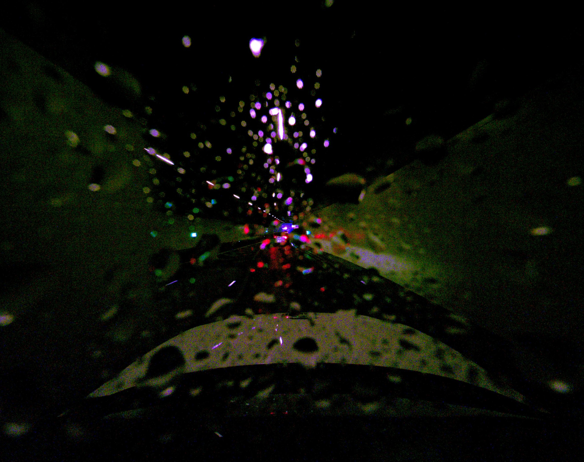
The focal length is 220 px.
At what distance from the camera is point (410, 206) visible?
5169 millimetres

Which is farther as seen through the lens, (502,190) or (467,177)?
(467,177)

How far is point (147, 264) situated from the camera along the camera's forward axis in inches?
119

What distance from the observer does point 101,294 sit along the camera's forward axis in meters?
2.35

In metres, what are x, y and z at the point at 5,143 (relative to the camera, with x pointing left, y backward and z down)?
(2.18, -1.64, -0.64)

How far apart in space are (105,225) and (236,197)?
2003cm

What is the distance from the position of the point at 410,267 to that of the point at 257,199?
20.9 metres

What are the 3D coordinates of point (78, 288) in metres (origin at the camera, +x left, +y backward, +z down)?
(2.10, -2.11, 0.56)

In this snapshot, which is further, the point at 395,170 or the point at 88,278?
the point at 395,170

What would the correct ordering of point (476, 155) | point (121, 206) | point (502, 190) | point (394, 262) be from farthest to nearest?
point (394, 262)
point (476, 155)
point (502, 190)
point (121, 206)

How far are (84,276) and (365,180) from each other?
25.7ft

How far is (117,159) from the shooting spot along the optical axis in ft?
8.64

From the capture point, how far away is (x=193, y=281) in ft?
22.3

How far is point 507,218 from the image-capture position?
2.81 m

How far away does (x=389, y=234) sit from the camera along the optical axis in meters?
6.29

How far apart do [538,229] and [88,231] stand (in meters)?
4.86

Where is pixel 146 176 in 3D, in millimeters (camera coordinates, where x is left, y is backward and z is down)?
(2122, -3091, -748)

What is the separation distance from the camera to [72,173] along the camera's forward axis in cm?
212

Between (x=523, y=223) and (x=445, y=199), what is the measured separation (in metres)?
1.42

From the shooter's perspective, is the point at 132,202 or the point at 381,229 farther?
the point at 381,229

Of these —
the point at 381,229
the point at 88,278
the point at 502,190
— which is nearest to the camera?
the point at 88,278

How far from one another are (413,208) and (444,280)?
172cm

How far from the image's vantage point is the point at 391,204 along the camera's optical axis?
6074 mm
